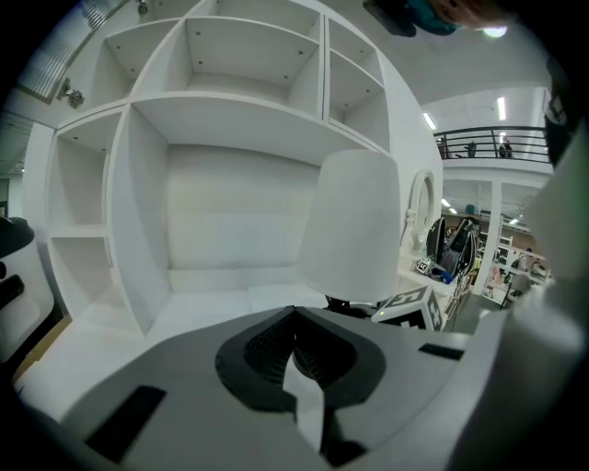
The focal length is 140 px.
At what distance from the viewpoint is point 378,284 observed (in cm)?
15.0

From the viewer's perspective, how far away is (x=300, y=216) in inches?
23.03

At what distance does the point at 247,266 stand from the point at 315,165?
0.510 m

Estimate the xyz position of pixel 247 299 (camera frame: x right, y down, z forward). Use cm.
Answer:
(-17.4, 23.4, 47.0)

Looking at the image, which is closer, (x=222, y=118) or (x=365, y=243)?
(x=365, y=243)

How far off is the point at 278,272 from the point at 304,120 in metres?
0.538

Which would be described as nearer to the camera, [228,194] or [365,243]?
[365,243]

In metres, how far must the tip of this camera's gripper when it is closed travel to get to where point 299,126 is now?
0.367

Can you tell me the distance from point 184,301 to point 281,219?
478 mm

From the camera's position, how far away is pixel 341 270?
0.158 metres

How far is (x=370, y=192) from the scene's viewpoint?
5.80 inches

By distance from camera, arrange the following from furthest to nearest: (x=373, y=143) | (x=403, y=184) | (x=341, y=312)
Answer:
(x=403, y=184), (x=373, y=143), (x=341, y=312)

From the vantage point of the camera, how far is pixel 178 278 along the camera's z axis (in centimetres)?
41.9

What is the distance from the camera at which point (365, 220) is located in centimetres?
15.0

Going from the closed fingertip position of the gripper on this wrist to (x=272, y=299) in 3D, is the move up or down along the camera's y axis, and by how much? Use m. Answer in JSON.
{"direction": "down", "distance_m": 0.183}

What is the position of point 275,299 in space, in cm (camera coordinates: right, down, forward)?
(-7.1, 23.8, 49.1)

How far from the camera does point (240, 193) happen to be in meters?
0.475

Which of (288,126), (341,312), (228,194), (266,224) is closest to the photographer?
(341,312)

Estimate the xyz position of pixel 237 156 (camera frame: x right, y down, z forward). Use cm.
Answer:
(-20.4, -28.6, 44.2)

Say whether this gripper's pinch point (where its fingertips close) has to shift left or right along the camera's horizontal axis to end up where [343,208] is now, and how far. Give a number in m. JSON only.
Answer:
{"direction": "right", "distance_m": 0.050}

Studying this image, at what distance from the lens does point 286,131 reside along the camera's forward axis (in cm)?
31.3

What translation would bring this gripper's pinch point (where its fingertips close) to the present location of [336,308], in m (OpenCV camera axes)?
(0.066, 0.077, 0.117)

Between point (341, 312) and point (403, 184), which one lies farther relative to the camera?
point (403, 184)

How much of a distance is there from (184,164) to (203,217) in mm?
204

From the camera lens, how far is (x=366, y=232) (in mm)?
150

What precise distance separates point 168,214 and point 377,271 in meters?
0.606

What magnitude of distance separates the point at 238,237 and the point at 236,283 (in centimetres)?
18.7
